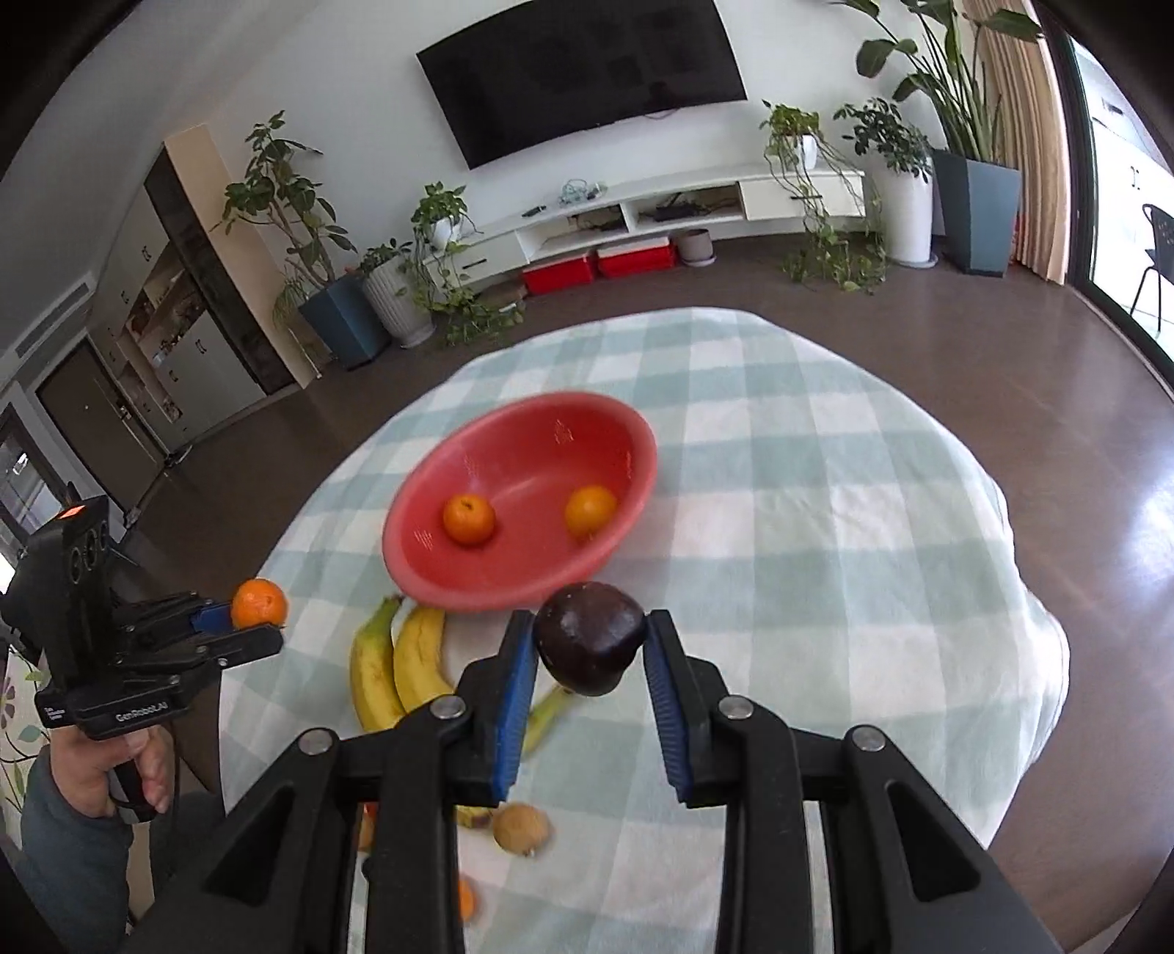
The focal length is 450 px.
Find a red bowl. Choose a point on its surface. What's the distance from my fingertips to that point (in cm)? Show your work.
Where the fingertips would meet: at (592, 633), depth ≈ 12.9 cm
Red bowl: at (523, 455), depth ≈ 36.9 cm
Ahead = object depth - fingertip depth = 36.9 - 12.9 = 24.0 cm
Right of the fingertips ≈ -5.5 cm
Down from the fingertips ≈ -8.2 cm
Total distance = √(ahead² + right² + down²) = √(24.0² + (-5.5)² + (-8.2)²) = 26.0 cm
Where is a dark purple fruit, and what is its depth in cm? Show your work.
Pixel: (588, 630)
Opposite edges: (557, 680), (614, 587)
Apparent size = √((614 - 557)² + (680 - 587)²) = 109 px
True size ≈ 2.9 cm
Depth = focal length × true size / apparent size = 450 × 2.9 / 109 = 12.0 cm
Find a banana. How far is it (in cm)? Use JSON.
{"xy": [417, 647], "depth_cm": 26.4}
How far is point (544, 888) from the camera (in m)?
0.166
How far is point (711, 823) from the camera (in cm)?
17.0
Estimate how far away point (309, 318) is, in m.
2.100
